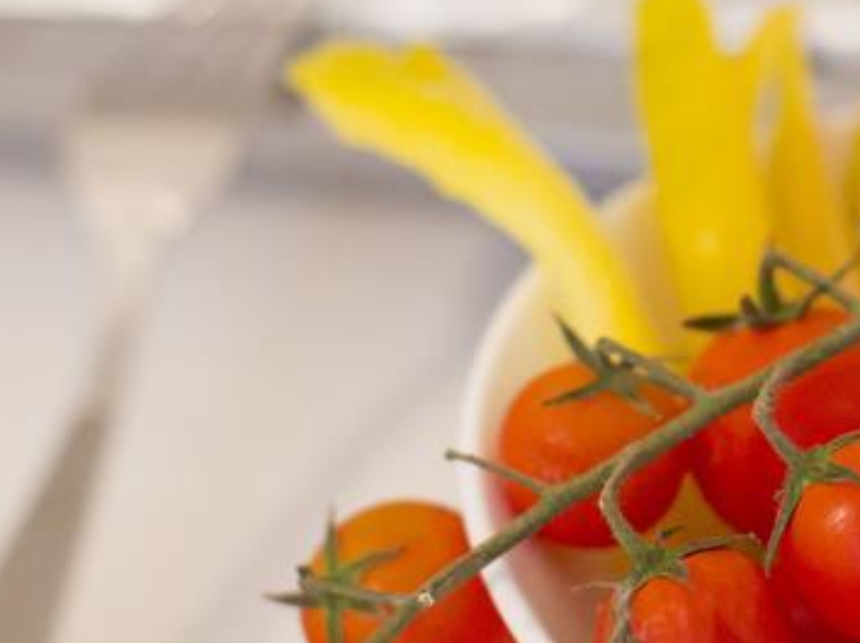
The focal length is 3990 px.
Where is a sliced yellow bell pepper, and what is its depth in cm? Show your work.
Location: (477, 168)
Opposite edges: (324, 44), (654, 333)
Span in the image = √((654 − 324)² + (333 − 44)²) = 439 px
Real span ≈ 5.0 cm
Distance = focal length × real span / span in the image = 3990 × 5.0 / 439 = 45.4 cm
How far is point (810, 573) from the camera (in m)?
0.404
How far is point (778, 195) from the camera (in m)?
0.465
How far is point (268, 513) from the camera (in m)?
0.553
